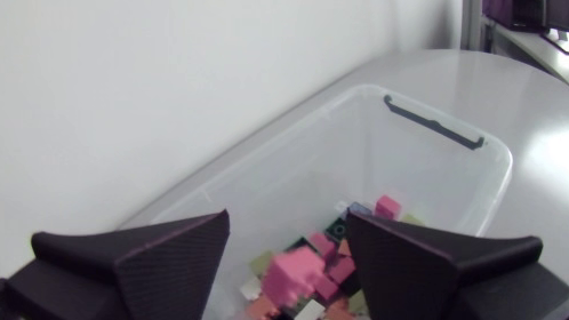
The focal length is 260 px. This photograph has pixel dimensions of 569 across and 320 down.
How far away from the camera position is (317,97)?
61.5 cm

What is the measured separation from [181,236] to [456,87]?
0.67 metres

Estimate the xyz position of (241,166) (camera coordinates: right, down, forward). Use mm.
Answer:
(-37, 6, 221)

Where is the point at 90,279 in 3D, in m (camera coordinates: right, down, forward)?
(-0.043, 0.027, 0.041)

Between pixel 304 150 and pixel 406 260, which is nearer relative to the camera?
pixel 406 260

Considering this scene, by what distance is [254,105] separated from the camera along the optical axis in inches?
21.57

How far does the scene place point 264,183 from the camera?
24.3 centimetres

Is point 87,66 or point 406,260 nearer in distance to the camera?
point 406,260

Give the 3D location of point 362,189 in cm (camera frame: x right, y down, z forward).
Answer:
(11.0, 4.2, 35.2)

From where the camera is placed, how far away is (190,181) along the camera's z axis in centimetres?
50.1

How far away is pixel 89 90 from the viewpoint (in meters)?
0.32

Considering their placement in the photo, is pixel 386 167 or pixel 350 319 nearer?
pixel 350 319

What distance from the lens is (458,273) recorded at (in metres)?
0.04

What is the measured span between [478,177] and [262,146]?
21.3 centimetres

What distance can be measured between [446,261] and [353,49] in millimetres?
712

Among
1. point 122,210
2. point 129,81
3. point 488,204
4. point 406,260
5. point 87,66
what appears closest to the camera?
point 406,260

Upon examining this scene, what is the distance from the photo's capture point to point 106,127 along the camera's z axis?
36.7 cm

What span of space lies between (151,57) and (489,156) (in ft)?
1.57

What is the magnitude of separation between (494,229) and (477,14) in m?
0.73

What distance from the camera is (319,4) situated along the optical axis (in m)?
0.52

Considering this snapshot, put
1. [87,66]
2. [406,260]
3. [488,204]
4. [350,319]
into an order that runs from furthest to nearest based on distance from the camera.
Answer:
1. [87,66]
2. [350,319]
3. [488,204]
4. [406,260]

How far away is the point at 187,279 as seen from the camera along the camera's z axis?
7.0 centimetres

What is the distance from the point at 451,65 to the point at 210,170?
0.70 meters
